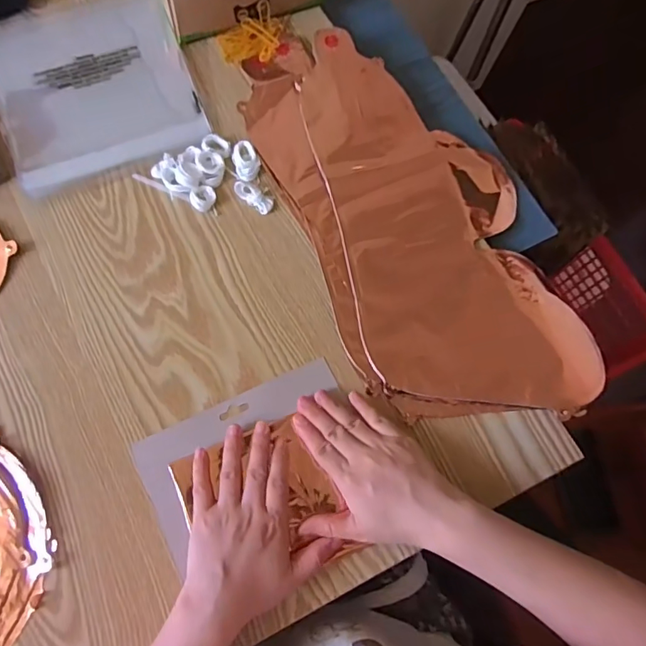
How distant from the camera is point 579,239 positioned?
81.2cm

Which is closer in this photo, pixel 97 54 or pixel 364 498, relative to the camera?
pixel 364 498

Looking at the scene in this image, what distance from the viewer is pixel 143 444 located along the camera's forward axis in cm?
40.1

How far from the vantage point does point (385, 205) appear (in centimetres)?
50.2

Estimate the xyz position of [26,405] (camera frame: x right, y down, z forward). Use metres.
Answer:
(-0.275, 0.077, 0.401)

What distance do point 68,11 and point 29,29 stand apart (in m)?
0.050

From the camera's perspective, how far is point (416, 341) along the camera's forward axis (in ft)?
1.528

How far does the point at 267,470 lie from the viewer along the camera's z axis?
1.293 feet

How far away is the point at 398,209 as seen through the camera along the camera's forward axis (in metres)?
0.503

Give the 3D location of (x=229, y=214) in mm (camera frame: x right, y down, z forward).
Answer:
(-99, -108, 486)

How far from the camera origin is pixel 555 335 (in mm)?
490

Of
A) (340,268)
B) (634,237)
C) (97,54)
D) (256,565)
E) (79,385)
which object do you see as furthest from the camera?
(634,237)

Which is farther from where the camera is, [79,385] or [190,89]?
[190,89]

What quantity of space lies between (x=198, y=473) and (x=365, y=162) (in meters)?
0.350

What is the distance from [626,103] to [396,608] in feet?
6.750

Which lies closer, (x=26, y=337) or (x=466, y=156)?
(x=26, y=337)

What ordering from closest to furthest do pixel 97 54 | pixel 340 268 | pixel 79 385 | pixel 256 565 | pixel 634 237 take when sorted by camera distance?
pixel 256 565 < pixel 79 385 < pixel 340 268 < pixel 97 54 < pixel 634 237

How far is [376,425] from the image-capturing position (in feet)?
1.359

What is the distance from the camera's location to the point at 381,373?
0.447m

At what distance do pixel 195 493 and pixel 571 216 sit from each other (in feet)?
2.313

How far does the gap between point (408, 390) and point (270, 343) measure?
13.5 cm

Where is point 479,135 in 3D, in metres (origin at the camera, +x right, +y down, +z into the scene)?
(0.166, -0.203, 0.575)

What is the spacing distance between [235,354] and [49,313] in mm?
186
